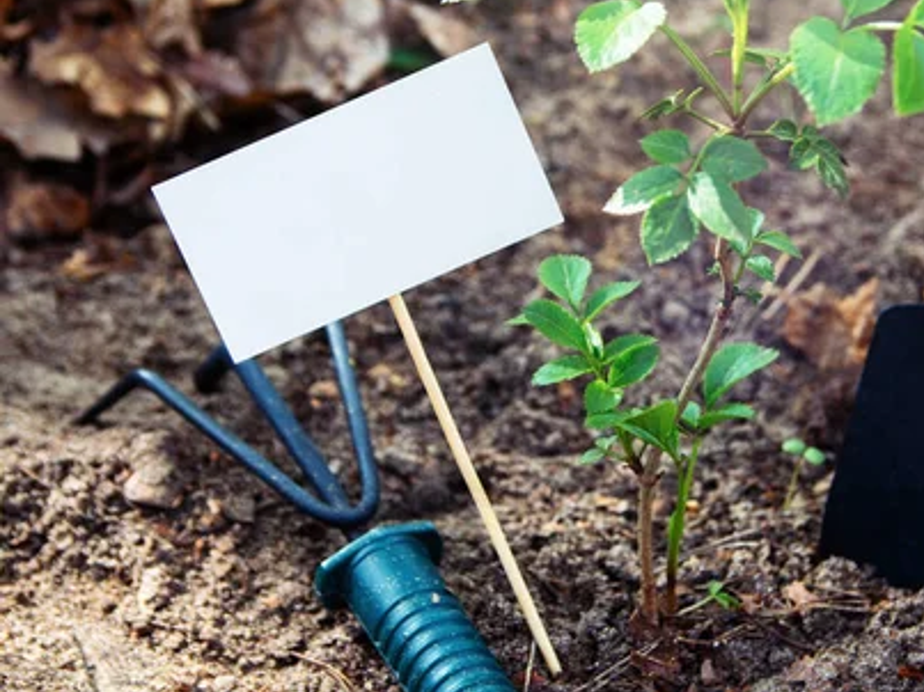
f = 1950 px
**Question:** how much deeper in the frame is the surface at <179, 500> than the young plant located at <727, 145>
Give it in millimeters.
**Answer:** Roughly 137 mm farther from the camera.

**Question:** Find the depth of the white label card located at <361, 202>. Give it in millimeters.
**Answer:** The white label card located at <361, 202> sits about 584 mm away.

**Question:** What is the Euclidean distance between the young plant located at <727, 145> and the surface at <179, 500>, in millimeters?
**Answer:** It's about 255 mm.

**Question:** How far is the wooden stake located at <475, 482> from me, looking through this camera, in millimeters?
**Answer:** Estimated at 601 mm.

